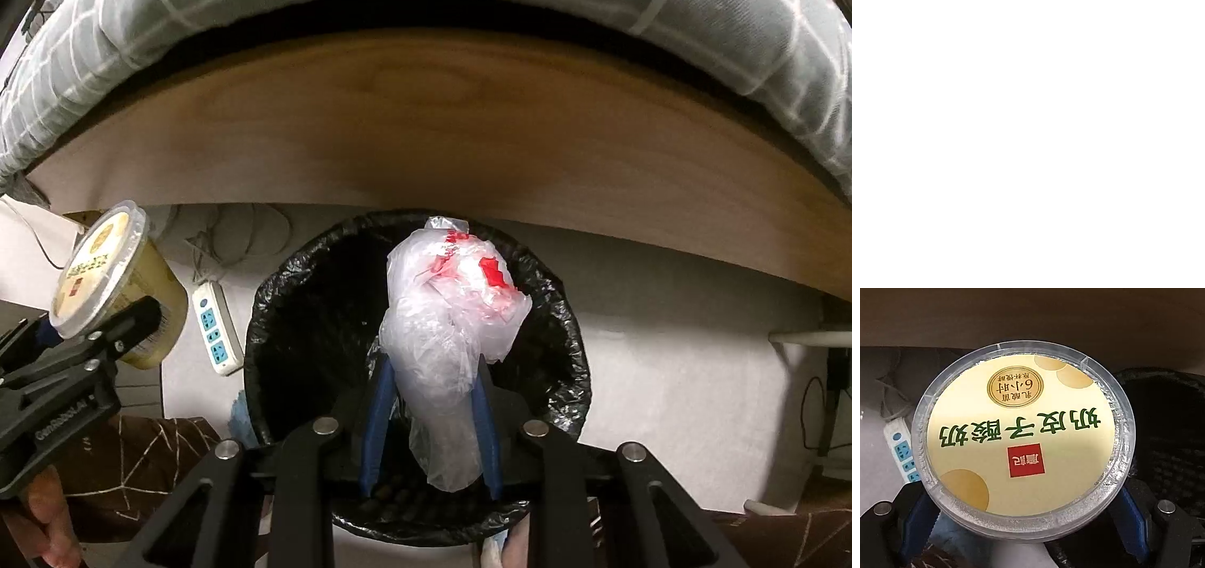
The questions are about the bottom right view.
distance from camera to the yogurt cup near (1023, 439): 8.8 cm
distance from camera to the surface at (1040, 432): 9.0 cm
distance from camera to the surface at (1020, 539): 7.6 cm
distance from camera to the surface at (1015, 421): 9.2 cm
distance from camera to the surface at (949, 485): 8.0 cm
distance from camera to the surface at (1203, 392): 26.1 cm
